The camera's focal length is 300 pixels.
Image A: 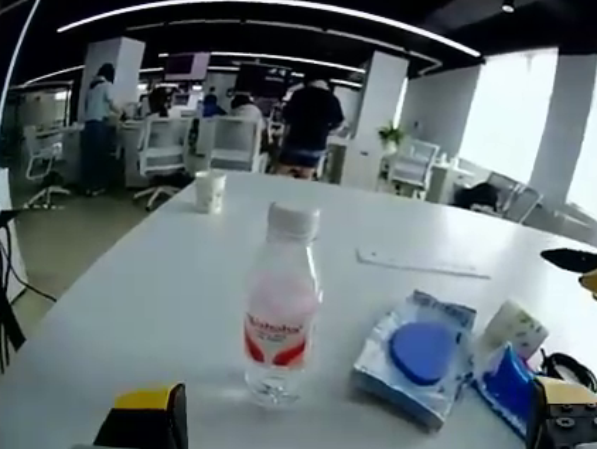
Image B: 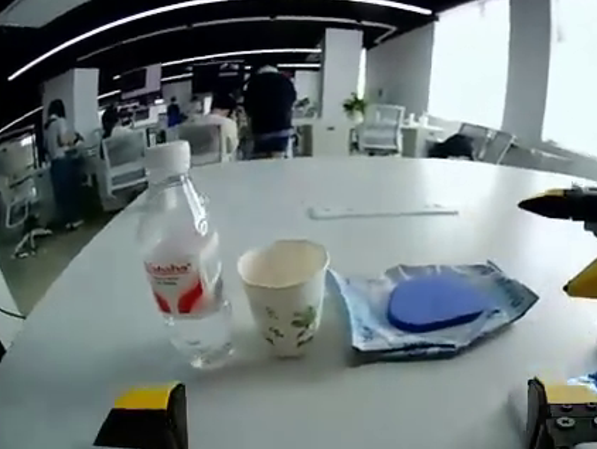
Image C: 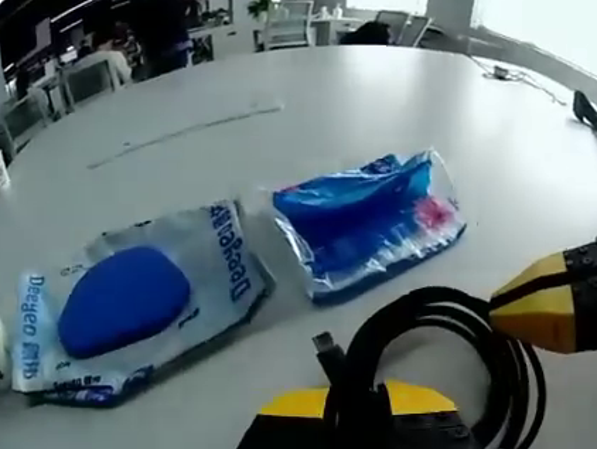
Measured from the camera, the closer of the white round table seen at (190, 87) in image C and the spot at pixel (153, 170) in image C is the spot at pixel (153, 170) in image C.
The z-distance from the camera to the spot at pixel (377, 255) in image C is 18.8 cm.
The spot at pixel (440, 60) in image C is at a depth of 79.5 cm.
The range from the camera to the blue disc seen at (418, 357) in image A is 28.7 cm.
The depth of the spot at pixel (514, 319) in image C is 10.5 cm.
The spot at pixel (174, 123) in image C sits 41.5 cm from the camera.
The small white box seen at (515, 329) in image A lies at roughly 29.7 cm from the camera.
